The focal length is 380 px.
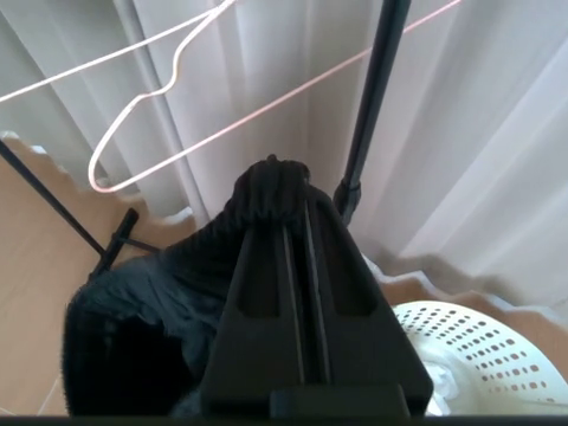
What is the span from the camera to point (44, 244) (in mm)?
1361

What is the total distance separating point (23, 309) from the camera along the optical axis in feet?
4.041

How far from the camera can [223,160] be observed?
991mm

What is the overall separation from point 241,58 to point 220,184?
1.556 ft

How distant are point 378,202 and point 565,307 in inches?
24.22

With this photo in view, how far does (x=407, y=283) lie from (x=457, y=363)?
0.275 m

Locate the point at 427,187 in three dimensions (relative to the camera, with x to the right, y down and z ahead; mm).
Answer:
(311, -55, 845)

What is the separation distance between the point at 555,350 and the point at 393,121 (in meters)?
0.959

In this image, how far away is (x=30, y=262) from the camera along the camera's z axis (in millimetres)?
1323

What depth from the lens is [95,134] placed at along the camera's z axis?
3.554ft

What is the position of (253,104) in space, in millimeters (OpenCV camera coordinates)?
(-59, -212, 752)

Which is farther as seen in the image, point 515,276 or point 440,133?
point 515,276

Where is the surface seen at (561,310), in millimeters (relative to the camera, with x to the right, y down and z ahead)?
(793, 280, 1123)

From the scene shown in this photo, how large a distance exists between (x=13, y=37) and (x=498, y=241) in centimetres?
126.6

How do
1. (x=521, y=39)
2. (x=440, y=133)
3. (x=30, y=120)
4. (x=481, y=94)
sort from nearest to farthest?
(x=521, y=39) < (x=481, y=94) < (x=440, y=133) < (x=30, y=120)

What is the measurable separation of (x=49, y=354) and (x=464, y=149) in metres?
1.288

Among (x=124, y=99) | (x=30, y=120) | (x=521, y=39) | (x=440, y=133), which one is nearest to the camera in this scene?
(x=521, y=39)

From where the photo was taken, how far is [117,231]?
4.455 feet

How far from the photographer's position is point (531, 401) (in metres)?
0.925

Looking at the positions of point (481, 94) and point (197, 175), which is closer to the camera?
point (481, 94)

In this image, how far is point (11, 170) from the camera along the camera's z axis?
153.7cm

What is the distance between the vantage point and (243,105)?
764mm
